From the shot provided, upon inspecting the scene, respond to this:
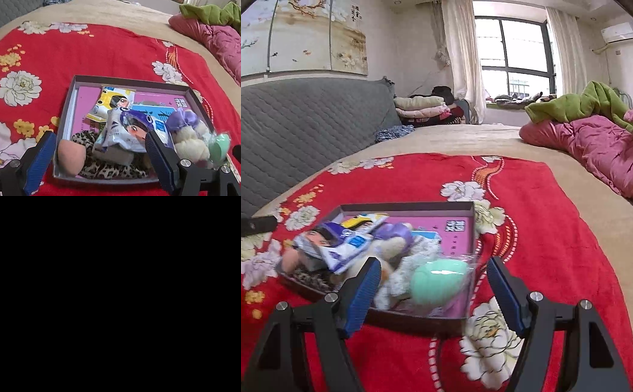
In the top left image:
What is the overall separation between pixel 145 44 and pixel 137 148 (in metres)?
0.463

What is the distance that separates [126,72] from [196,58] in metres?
0.388

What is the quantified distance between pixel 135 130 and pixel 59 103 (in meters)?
0.168

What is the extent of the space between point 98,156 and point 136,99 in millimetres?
183

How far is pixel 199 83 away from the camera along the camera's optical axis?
0.458 m

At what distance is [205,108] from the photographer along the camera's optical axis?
370mm

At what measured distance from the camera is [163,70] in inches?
17.67

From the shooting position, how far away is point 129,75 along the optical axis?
397 millimetres

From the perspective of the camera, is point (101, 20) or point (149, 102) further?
point (101, 20)

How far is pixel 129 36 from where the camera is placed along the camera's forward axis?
56.5cm

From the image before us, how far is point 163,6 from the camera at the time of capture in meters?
2.409

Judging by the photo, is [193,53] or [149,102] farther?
[193,53]

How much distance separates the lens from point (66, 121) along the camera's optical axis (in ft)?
0.778

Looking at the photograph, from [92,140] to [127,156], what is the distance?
0.226 ft

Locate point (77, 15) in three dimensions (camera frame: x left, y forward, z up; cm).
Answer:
(23.1, 72.6, 47.2)

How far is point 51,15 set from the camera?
0.658m

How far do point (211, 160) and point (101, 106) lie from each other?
220mm

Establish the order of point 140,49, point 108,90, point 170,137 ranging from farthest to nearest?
1. point 140,49
2. point 108,90
3. point 170,137

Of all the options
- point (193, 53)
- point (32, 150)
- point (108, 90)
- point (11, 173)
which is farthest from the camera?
point (193, 53)

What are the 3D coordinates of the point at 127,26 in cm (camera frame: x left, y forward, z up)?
(-4.5, 71.9, 36.9)

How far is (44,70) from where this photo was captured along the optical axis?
326 millimetres

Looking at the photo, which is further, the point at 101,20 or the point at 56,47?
the point at 101,20

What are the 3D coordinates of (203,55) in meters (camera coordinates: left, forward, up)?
(-0.476, 0.724, 0.231)
